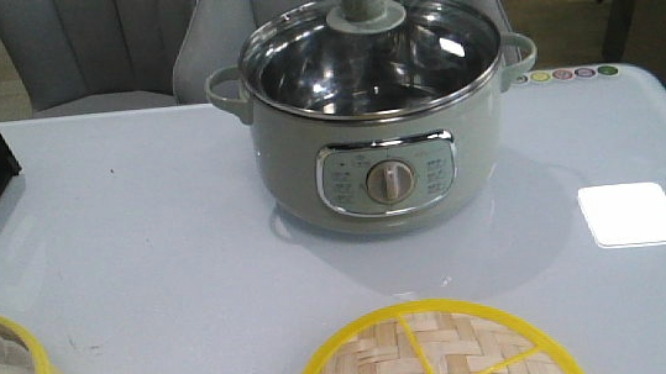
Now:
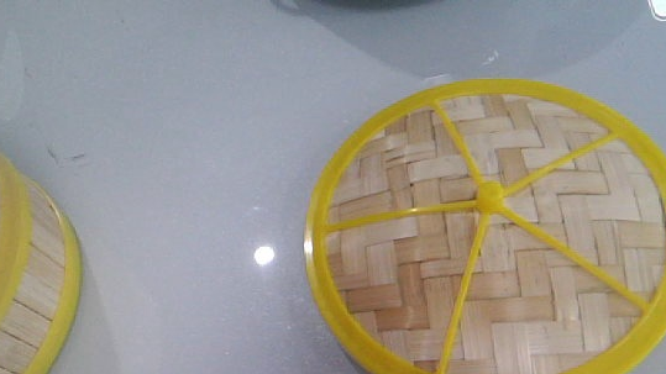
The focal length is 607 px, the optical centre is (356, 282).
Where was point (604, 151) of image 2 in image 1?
[531, 360]
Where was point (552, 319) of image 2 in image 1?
out of view
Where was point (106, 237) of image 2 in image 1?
out of view
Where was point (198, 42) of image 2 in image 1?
[208, 259]
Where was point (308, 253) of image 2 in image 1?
out of view
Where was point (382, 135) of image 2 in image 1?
[355, 339]
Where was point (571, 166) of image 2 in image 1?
[505, 371]
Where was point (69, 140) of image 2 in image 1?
[89, 332]
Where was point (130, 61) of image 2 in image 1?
[149, 271]
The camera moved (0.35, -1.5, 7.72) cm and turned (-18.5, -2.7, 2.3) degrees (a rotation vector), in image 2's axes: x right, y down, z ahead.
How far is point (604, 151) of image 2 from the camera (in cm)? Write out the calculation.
In image 1: (531, 360)
Lens distortion: small
With the camera's turn undone = (531, 360) rotated by (18.5, 2.7, -2.3) degrees = (564, 154)
Disparity in x = 564 - 604 = -40 px
Pixels from centre = 564 - 356 = 208 px
Depth = (focal length * move right - pixels from centre * move ahead) / disparity = (607 * 0.35 - 208 * 7.72) / (-40) = (212.45 - 1605.76) / (-40) = -1393.31 / (-40) = 34.8 cm
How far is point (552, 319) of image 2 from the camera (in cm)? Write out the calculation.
In image 1: out of view, so can't triangulate
Estimated depth ≈ 31.7 cm
